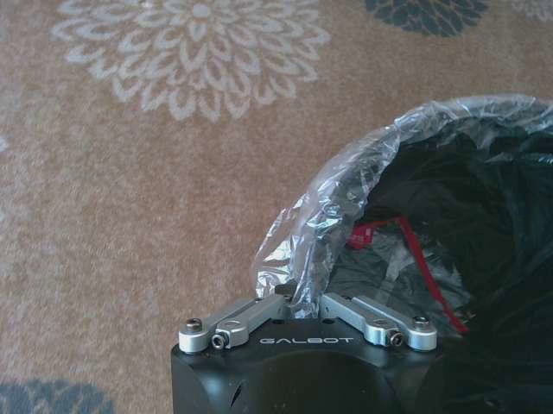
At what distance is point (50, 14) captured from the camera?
0.518 m

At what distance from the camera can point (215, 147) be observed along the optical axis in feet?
1.636

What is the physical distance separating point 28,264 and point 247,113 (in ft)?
1.155

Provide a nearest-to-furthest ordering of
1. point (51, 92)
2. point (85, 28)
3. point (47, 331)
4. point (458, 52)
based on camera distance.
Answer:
point (47, 331) → point (51, 92) → point (85, 28) → point (458, 52)

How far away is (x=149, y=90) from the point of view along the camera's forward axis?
0.508 metres

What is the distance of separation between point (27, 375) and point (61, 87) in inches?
14.78

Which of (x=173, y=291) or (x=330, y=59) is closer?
(x=173, y=291)

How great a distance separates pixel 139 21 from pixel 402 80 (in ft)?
1.508

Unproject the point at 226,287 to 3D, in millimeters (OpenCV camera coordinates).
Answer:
(-65, 97, 437)

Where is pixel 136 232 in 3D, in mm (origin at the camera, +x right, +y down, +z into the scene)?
(-182, 27, 437)

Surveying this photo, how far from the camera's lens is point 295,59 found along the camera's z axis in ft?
1.908

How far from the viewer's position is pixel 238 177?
1.609 feet

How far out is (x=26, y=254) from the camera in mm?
403

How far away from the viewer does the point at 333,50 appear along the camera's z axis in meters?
0.606

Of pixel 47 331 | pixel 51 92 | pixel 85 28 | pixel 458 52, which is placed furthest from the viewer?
pixel 458 52

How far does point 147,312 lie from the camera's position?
0.409 metres

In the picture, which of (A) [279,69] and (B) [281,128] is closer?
(B) [281,128]

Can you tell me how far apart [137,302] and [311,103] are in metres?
0.394

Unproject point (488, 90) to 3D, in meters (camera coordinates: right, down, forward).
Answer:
(0.405, -0.234, 0.648)

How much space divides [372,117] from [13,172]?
0.529m

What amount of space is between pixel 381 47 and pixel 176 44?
369mm

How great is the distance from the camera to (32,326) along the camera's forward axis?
380mm

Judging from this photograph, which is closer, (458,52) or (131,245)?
(131,245)
